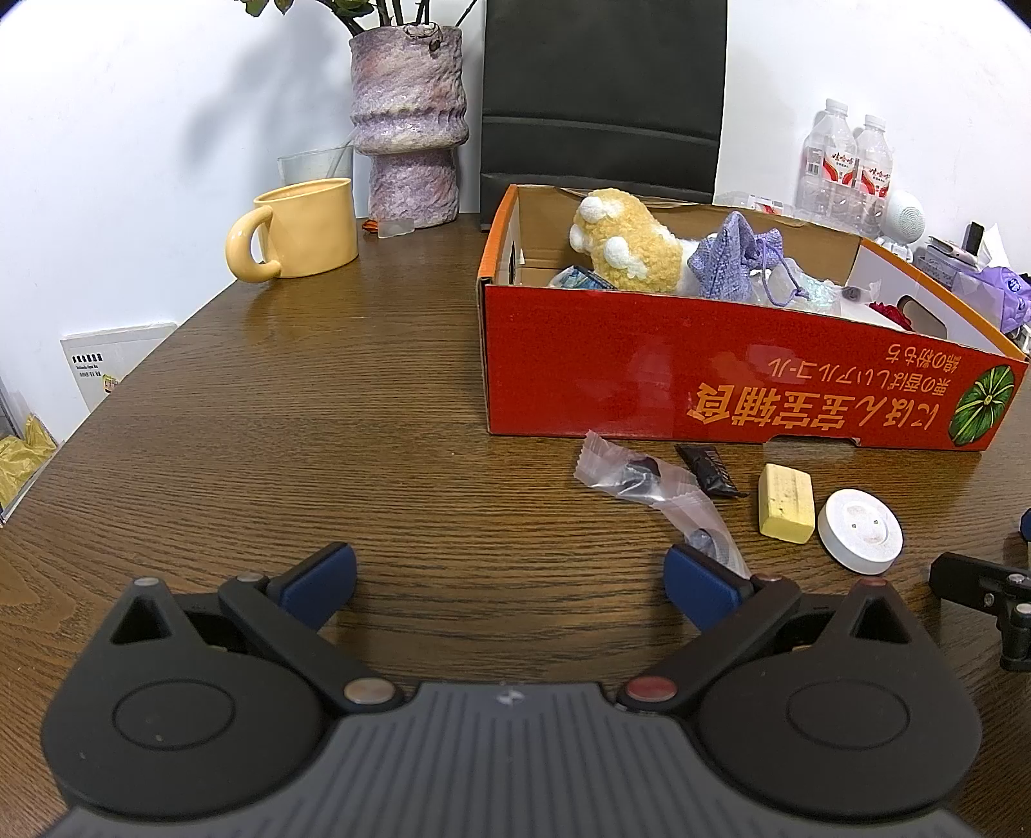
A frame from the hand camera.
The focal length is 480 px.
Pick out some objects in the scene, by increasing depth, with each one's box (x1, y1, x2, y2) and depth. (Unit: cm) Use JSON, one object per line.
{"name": "white round plastic lid", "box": [817, 489, 903, 575], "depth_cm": 15.4}
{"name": "yellow rectangular block", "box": [758, 463, 816, 544], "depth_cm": 16.1}
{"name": "clear plastic wrapper", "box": [574, 431, 751, 578], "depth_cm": 18.1}
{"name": "red cardboard box", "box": [477, 186, 1027, 450], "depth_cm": 18.4}
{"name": "small black packet", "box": [675, 443, 748, 498], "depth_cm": 19.2}
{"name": "clear plastic wrapper", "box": [749, 257, 842, 317], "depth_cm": 21.9}
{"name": "yellow plush toy", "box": [570, 188, 699, 296], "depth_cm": 27.5}
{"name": "yellow mug", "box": [226, 178, 358, 282], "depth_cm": 36.3}
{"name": "stone vase", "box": [351, 24, 469, 228], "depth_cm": 40.0}
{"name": "clear plastic bottle", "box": [857, 114, 893, 239], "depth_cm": 43.3}
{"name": "clear plastic wrapper", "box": [377, 219, 415, 239], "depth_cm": 48.2}
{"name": "clear plastic bottle", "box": [796, 99, 858, 228], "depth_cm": 48.3}

